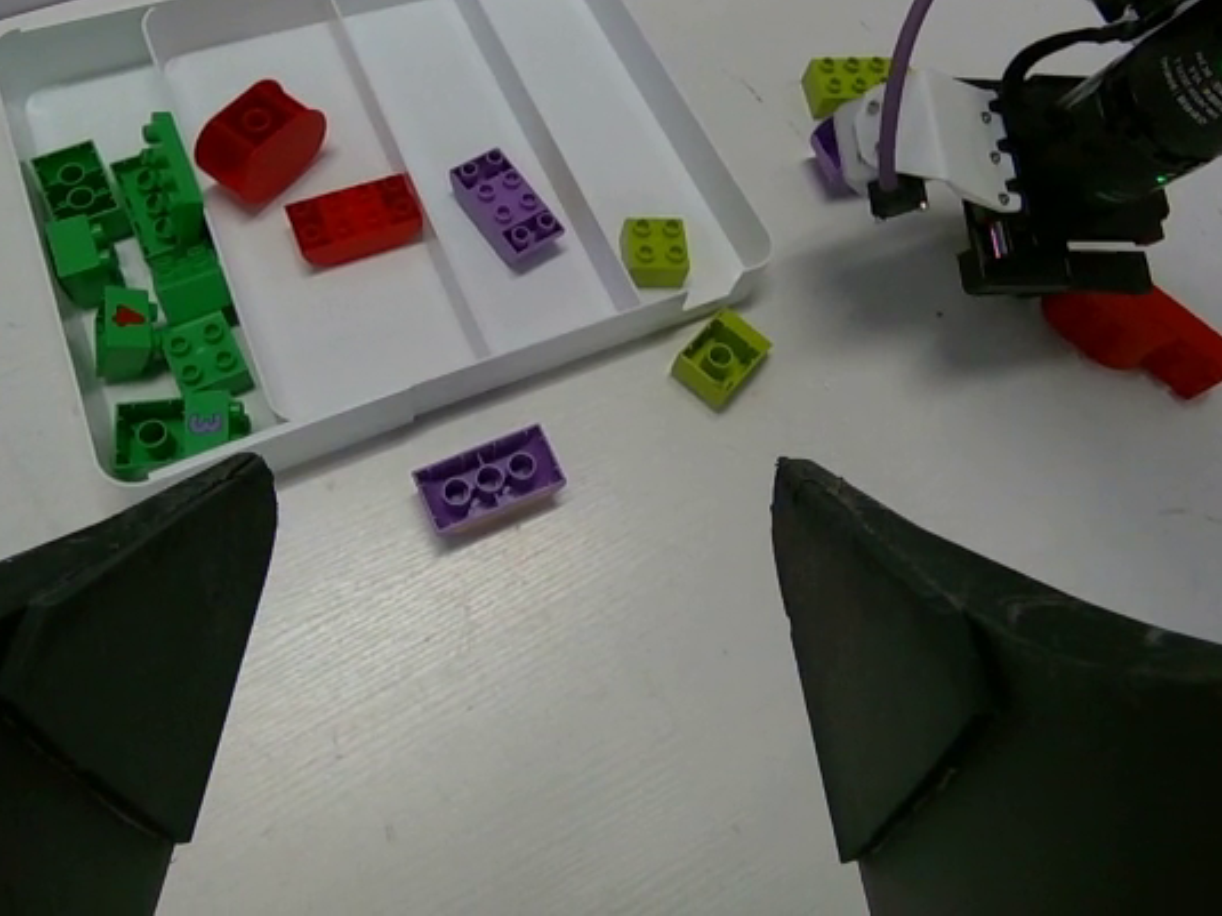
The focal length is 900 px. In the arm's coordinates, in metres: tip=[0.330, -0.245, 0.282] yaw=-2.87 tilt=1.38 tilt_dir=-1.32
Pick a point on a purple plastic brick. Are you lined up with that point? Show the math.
Purple plastic brick: pixel (473, 487)
Spot straight below the gripper: (461, 706)
Offset right in the image ≈ 0.000 m
Offset up in the image ≈ 0.094 m
Image right, in the arm's axes = (cos(yaw), sin(yaw)) = (cos(-2.87), sin(-2.87)) = (-0.963, -0.268)
Image up, in the arm's axes = (-sin(yaw), cos(yaw)) = (0.268, -0.963)
Move = offset right * image right + offset up * image up = 0.000 * (-0.963, -0.268) + 0.094 * (0.268, -0.963) = (0.025, -0.091) m
Target = tip + move = (0.330, -0.245) + (0.025, -0.091) = (0.355, -0.336) m
Length of the move = sqrt(0.025^2 + (-0.091)^2) = 0.094 m
Lined up (within 0.02 m)? 0.094 >= 0.02, so no
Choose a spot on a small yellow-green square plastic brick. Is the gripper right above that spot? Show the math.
Small yellow-green square plastic brick: pixel (729, 350)
Spot straight below the gripper: (461, 706)
Offset right in the image ≈ 0.124 m
Offset up in the image ≈ 0.171 m
Image right, in the arm's axes = (cos(yaw), sin(yaw)) = (cos(-2.87), sin(-2.87)) = (-0.963, -0.268)
Image up, in the arm's axes = (-sin(yaw), cos(yaw)) = (0.268, -0.963)
Move = offset right * image right + offset up * image up = 0.124 * (-0.963, -0.268) + 0.171 * (0.268, -0.963) = (-0.074, -0.198) m
Target = tip + move = (0.330, -0.245) + (-0.074, -0.198) = (0.256, -0.443) m
Length of the move = sqrt((-0.074)^2 + (-0.198)^2) = 0.211 m
Lined up (within 0.02 m)? 0.211 >= 0.02, so no
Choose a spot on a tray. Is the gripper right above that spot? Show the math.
Tray: pixel (439, 58)
Spot straight below the gripper: (461, 706)
Offset right in the image ≈ -0.034 m
Offset up in the image ≈ 0.362 m
Image right, in the arm's axes = (cos(yaw), sin(yaw)) = (cos(-2.87), sin(-2.87)) = (-0.963, -0.268)
Image up, in the arm's axes = (-sin(yaw), cos(yaw)) = (0.268, -0.963)
Move = offset right * image right + offset up * image up = -0.034 * (-0.963, -0.268) + 0.362 * (0.268, -0.963) = (0.130, -0.339) m
Target = tip + move = (0.330, -0.245) + (0.130, -0.339) = (0.460, -0.584) m
Length of the move = sqrt(0.130^2 + (-0.339)^2) = 0.363 m
Lined up (within 0.02 m)? 0.363 >= 0.02, so no
